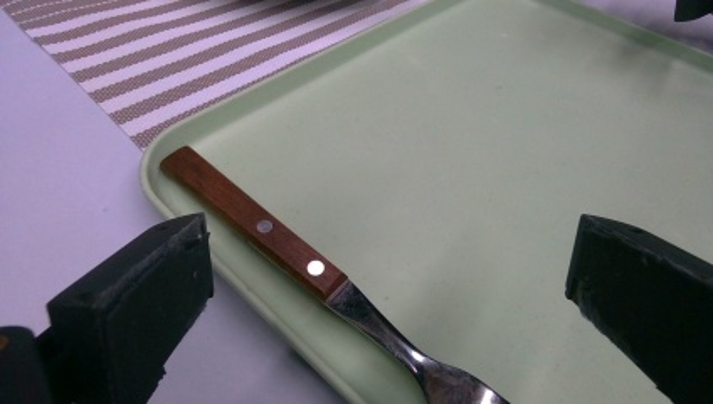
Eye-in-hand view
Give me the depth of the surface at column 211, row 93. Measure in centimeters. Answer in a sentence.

Its depth is about 21.3cm.

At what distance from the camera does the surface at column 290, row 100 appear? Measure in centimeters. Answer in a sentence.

It's about 21.1cm away.

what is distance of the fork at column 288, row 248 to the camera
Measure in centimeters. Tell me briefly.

13.9cm from the camera.

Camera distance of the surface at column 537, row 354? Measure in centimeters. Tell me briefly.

Somewhere near 13.8cm.

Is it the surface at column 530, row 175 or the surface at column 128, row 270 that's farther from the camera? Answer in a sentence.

That would be the surface at column 530, row 175.

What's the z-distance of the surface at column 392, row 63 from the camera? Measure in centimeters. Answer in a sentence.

It's about 24.8cm away.

